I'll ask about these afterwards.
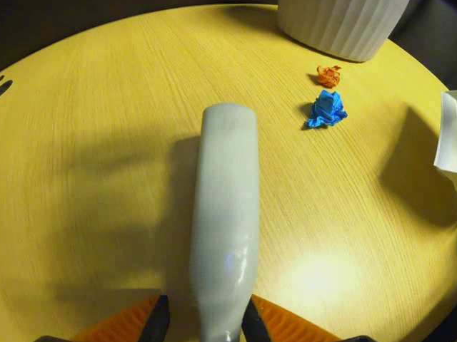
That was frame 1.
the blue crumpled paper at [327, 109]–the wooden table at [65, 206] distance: 247 mm
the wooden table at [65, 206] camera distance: 149 mm
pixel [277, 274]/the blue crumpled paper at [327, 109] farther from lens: The blue crumpled paper at [327, 109]
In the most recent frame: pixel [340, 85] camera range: 253 mm
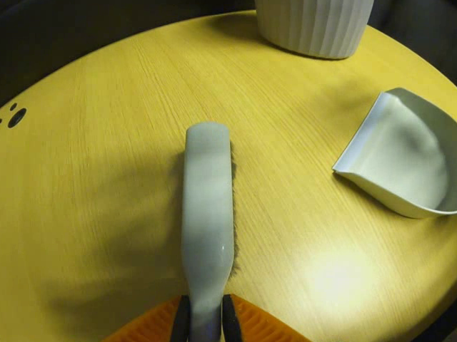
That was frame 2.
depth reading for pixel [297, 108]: 259 mm
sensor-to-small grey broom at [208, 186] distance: 143 mm
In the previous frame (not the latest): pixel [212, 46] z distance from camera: 268 mm
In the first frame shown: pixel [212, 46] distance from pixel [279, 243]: 282 mm
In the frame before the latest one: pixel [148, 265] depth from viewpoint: 136 mm
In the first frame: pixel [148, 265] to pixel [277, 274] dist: 91 mm
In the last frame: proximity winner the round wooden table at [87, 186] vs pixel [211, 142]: Pixel [211, 142]
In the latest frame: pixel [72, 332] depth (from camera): 136 mm
